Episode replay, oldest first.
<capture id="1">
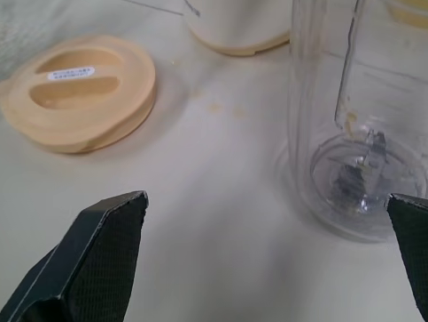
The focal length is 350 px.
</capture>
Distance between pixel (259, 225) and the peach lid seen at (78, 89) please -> 0.185 metres
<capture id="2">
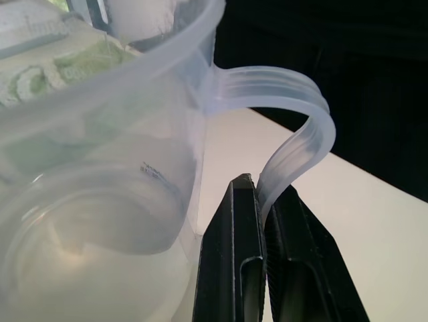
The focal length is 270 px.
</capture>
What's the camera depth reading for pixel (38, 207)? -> 0.135 metres
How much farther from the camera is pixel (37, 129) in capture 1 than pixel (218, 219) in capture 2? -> 0.185 metres
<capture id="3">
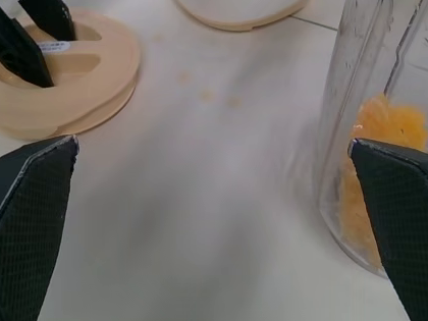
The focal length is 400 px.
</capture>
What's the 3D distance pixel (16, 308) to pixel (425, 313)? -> 0.073 metres
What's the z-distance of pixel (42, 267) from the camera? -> 0.076 metres
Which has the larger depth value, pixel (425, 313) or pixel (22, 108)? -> Pixel (22, 108)
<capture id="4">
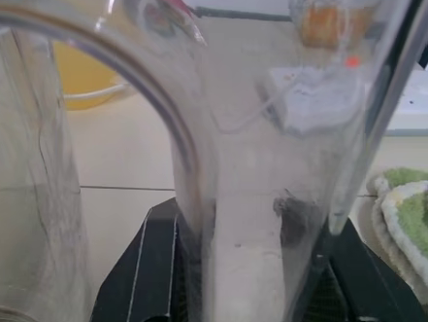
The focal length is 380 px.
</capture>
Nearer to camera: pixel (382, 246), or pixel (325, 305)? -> Pixel (325, 305)
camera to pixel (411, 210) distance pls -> 0.257 metres
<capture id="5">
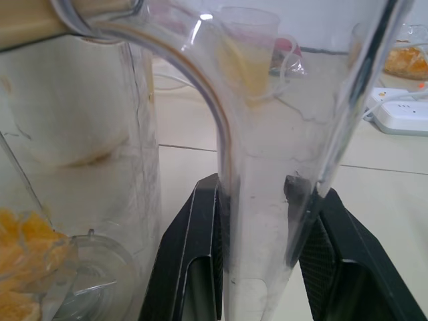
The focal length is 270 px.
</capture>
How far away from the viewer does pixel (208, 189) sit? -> 0.075 metres
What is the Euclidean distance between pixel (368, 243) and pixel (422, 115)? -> 0.363 metres
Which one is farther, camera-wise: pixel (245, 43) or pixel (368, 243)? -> Pixel (245, 43)
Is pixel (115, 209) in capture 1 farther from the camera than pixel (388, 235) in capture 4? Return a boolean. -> False
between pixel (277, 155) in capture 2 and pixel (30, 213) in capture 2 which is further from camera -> Pixel (30, 213) in capture 2
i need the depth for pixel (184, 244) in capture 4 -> 0.070 metres
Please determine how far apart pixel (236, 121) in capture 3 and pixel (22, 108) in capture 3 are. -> 0.142 metres
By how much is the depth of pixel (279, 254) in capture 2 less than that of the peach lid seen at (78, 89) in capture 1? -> 0.223 metres
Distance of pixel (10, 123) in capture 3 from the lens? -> 0.246 metres
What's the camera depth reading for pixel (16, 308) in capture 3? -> 0.065 metres
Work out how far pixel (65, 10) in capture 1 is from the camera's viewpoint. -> 0.382 metres
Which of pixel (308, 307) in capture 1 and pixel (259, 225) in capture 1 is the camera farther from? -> Pixel (259, 225) in capture 1
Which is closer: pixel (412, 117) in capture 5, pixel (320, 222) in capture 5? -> Pixel (320, 222) in capture 5
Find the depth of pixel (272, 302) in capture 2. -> 0.069 metres
